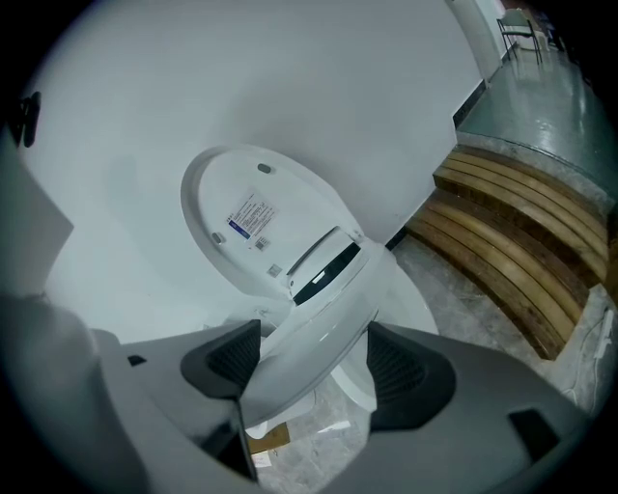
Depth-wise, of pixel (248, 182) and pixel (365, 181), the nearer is pixel (248, 182).
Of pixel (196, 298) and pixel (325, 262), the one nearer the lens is pixel (325, 262).
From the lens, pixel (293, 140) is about 16 in away.
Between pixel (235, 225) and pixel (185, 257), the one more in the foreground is pixel (235, 225).
